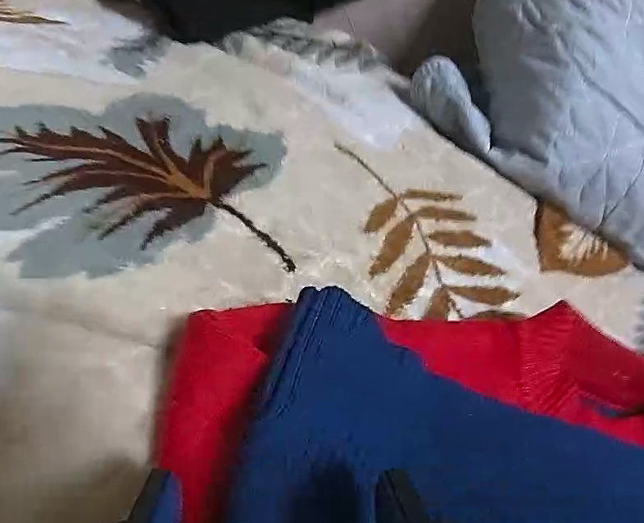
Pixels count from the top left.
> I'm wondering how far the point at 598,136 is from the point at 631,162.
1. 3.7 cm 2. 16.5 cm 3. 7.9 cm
1
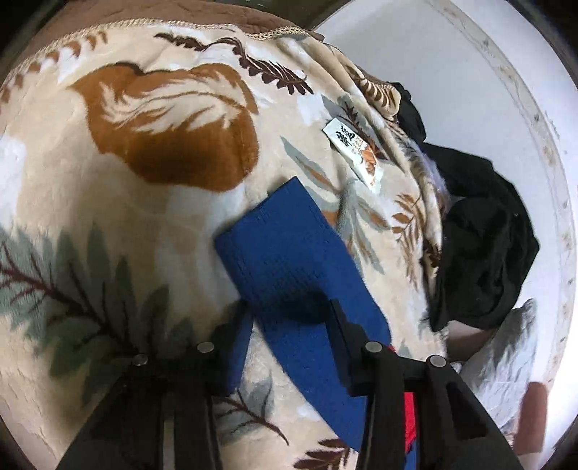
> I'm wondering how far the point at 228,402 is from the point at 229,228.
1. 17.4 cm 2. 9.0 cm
2
